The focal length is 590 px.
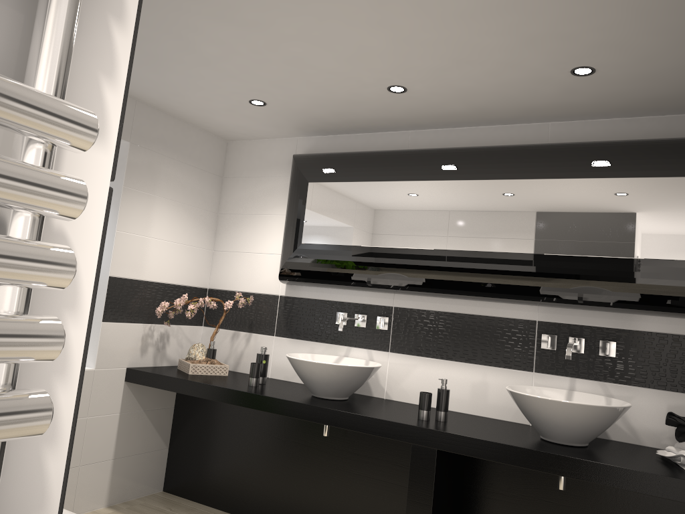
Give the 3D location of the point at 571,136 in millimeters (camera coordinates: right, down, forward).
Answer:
(1277, -564, 3305)

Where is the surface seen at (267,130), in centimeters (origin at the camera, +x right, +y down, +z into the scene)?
(-52, -75, 412)

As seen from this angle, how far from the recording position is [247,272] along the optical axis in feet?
13.9

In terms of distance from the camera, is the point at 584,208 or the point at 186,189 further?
the point at 186,189

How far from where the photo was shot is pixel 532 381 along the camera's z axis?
3.20 metres

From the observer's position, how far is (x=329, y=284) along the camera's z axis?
375 cm

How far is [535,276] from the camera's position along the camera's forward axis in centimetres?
305

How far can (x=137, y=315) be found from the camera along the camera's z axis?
3.81m

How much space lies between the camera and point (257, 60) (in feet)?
9.68

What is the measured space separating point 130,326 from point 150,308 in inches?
7.3

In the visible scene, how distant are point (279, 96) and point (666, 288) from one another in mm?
2247

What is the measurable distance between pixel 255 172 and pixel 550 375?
7.99ft

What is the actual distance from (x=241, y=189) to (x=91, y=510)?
7.51 ft

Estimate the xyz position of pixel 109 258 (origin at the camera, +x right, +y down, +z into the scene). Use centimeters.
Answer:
(-143, 13, 363)

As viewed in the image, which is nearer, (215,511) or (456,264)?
(456,264)

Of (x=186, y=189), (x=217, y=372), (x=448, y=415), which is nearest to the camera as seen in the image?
(x=448, y=415)

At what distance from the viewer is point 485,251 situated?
3168 mm

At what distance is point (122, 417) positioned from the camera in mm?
3727

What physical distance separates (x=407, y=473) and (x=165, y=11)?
8.61ft

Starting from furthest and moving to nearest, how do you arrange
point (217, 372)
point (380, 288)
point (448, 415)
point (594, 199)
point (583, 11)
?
point (217, 372) > point (380, 288) > point (448, 415) > point (594, 199) > point (583, 11)

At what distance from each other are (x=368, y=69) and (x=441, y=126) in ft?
2.91

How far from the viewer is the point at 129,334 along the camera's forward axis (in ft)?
12.3

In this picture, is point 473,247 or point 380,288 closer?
point 473,247
